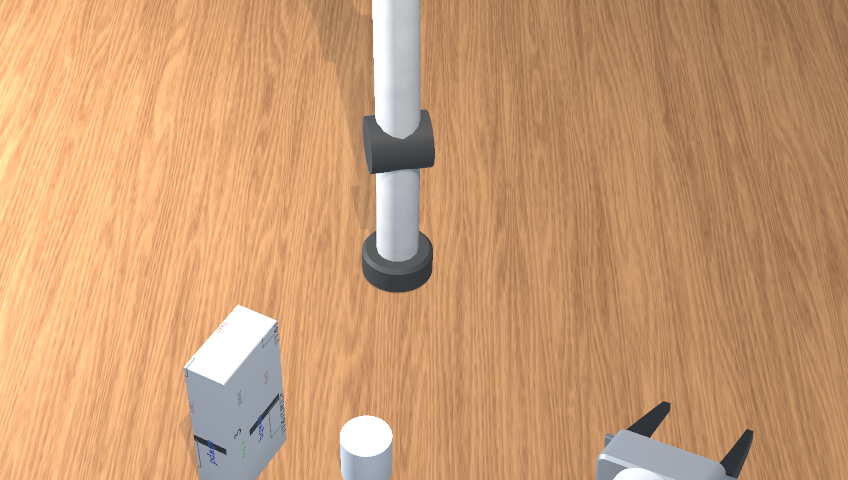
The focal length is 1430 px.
Question: Depth estimate for the box seen at <237, 397>, please.
Answer: approx. 1.26 meters

Question: What's the depth of the spot at <381, 257> in this frame?
Answer: approx. 1.54 meters

Question: Looking at this photo, what's the depth of the cylinder seen at <366, 449>?
Answer: approx. 1.33 meters

Question: What's the distance to the spot at <337, 432> from the camera position?
Answer: approx. 1.41 meters

Question: Depth estimate for the spot at <47, 190>, please.
Answer: approx. 1.66 meters

Question: Tell me how far into the scene the spot at <665, 411> sits, measured from the camera.
Answer: approx. 1.26 meters

